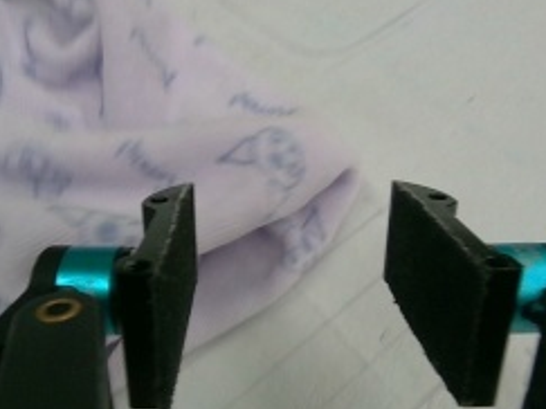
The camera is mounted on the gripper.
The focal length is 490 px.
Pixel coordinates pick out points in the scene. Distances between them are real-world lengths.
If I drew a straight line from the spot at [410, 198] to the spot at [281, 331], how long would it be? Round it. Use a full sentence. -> The estimated distance from the spot at [281, 331] to the spot at [410, 198] is 0.08 m.
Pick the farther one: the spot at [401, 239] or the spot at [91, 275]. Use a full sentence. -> For the spot at [401, 239] versus the spot at [91, 275], the deeper object is the spot at [401, 239].
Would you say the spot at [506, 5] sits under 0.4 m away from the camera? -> yes
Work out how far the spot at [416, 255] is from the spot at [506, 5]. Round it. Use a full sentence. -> The Euclidean distance from the spot at [416, 255] to the spot at [506, 5] measures 0.22 m.
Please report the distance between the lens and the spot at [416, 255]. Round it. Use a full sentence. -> Seen from the camera, the spot at [416, 255] lies at a depth of 0.10 m.
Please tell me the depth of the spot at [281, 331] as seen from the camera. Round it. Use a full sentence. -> The spot at [281, 331] has a depth from the camera of 0.17 m.
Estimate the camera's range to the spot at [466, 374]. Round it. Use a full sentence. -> In this image, the depth of the spot at [466, 374] is roughly 0.08 m.
